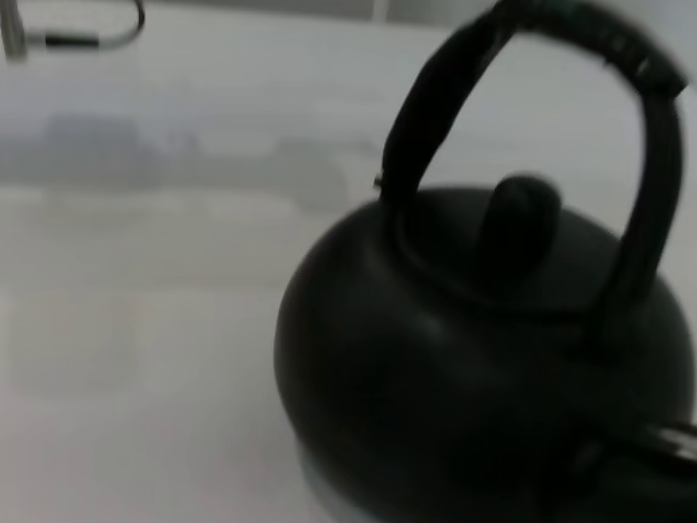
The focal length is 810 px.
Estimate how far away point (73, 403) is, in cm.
29.4
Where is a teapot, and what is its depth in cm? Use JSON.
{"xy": [476, 379], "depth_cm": 21.6}
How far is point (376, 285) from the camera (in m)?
0.237
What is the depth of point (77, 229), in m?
0.388
